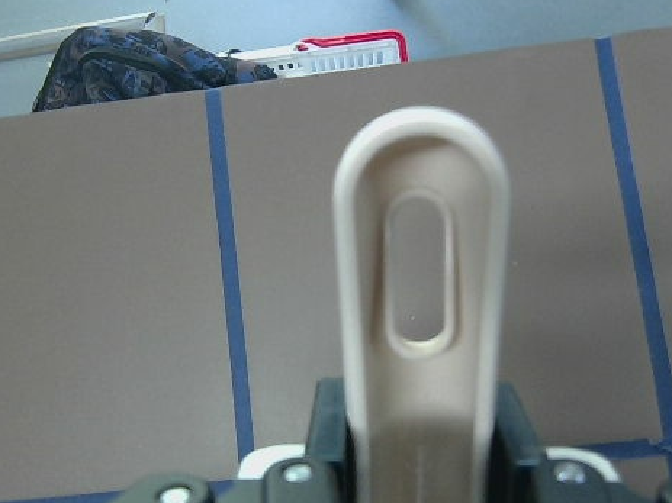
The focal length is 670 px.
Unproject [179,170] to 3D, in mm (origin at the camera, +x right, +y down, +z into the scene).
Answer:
(-92, -48, 400)

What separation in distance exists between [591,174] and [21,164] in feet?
1.099

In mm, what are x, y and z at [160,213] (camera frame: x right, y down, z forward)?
(-102, -22, 398)

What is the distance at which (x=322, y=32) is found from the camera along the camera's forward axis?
1.214 meters

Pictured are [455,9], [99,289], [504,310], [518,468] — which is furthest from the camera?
[455,9]

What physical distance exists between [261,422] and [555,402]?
0.164 m

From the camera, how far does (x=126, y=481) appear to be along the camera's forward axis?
38.2 cm

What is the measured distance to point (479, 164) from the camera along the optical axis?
0.388 ft

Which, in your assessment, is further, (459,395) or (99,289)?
(99,289)

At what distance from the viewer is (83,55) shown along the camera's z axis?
90.6 cm

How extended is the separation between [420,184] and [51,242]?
33.0 centimetres

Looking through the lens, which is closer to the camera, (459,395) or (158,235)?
(459,395)

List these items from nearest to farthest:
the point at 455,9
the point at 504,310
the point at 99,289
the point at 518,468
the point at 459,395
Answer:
1. the point at 518,468
2. the point at 459,395
3. the point at 504,310
4. the point at 99,289
5. the point at 455,9

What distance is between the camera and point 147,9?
126.1cm

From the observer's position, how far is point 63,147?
1.343 feet

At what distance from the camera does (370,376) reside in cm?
13.8

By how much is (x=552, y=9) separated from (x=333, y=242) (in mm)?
982

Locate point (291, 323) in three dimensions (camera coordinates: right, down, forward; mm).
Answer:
(-25, 41, 382)

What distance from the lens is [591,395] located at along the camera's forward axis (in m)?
0.362

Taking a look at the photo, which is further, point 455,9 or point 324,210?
point 455,9

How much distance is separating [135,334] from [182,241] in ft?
0.196

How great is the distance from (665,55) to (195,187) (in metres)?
0.283

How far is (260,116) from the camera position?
15.71 inches
